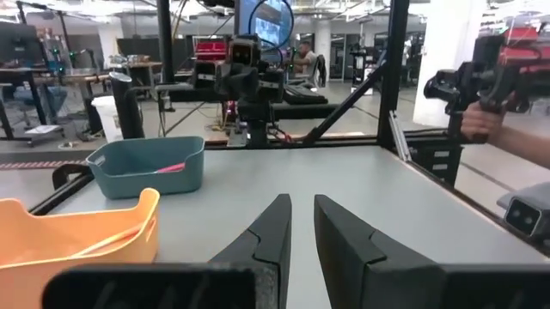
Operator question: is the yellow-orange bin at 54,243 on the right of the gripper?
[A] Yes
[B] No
B
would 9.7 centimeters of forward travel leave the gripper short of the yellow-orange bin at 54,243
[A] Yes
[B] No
A
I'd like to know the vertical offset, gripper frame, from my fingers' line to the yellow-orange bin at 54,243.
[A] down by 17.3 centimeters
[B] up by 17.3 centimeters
A
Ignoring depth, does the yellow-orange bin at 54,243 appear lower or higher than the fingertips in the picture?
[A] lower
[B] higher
A
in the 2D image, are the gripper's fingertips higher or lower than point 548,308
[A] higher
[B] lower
A
